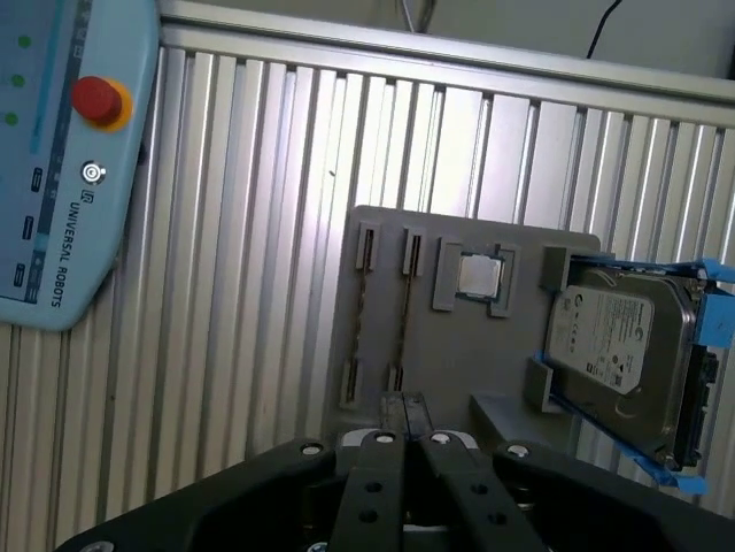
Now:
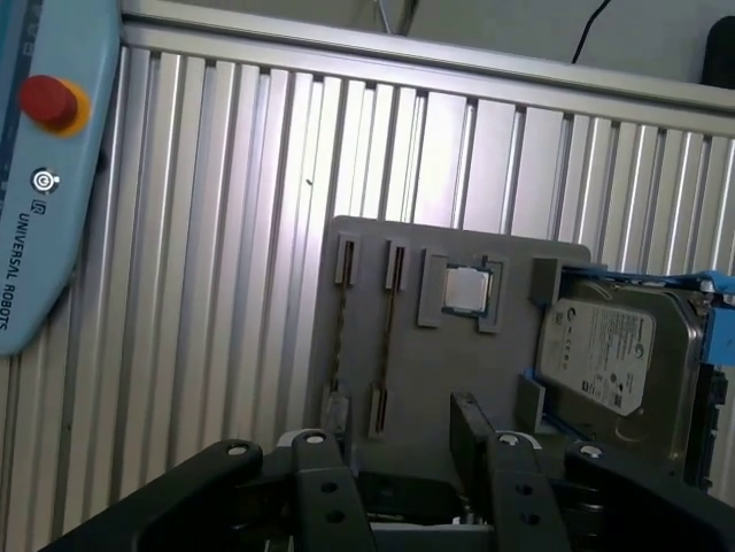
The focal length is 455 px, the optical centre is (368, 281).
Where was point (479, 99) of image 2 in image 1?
[494, 94]
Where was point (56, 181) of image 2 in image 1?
[103, 172]
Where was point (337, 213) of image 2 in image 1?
[358, 202]
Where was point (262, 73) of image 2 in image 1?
[289, 70]
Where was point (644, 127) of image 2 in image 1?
[657, 120]
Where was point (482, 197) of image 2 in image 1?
[496, 188]
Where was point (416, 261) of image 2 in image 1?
[432, 249]
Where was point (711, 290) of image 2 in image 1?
[704, 277]
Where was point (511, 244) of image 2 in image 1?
[523, 233]
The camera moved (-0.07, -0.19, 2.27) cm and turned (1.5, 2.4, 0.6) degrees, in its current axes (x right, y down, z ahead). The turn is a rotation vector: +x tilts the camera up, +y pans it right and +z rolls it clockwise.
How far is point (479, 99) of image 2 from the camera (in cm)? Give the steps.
In image 1: (494, 94)
Lens distortion: small
Corrected for the turn = (494, 94) rotated by (-1.5, -2.4, -0.6) degrees = (471, 108)
Disparity in y = 108 - 99 = 9 px, too small to triangulate
Depth ≈ 34.8 cm
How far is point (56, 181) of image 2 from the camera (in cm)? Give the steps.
In image 1: (103, 172)
Lens distortion: small
Corrected for the turn = (103, 172) rotated by (-1.5, -2.4, -0.6) degrees = (77, 185)
Disparity in x = 77 - 56 = 21 px
Pixels from centre = 77 - 368 = -291 px
Depth = (focal length * move right - pixels from centre * move ahead) / disparity = (455 * (-0.07) - (-291) * 2.27) / 21 = (-31.85 - (-660.57)) / 21 = 628.72 / 21 = 29.9 cm
